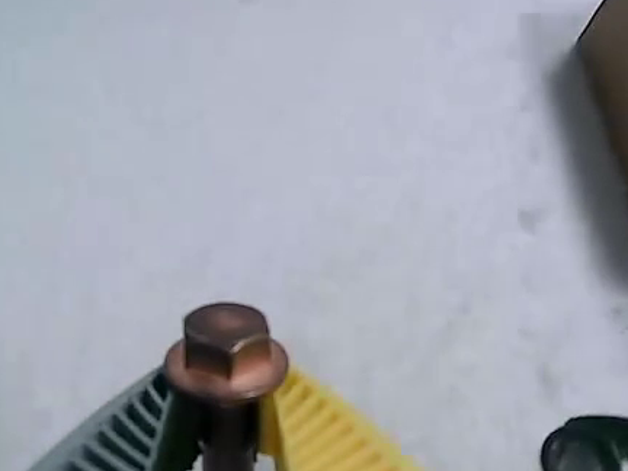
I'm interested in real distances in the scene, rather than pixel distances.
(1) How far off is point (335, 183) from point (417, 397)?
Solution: 10.7 cm
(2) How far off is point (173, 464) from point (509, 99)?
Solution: 29.5 cm
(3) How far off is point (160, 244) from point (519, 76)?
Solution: 20.4 cm
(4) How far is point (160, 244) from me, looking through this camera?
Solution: 29.8 cm
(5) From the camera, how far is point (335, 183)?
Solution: 31.9 cm
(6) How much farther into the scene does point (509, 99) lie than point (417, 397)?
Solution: 6.8 cm
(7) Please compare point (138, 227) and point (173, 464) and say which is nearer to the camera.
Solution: Point (173, 464)
